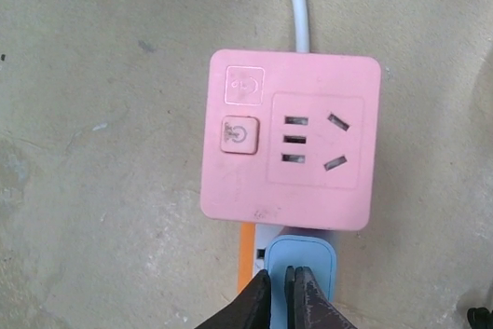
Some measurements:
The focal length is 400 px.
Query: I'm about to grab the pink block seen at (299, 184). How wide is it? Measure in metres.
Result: ~0.057 m
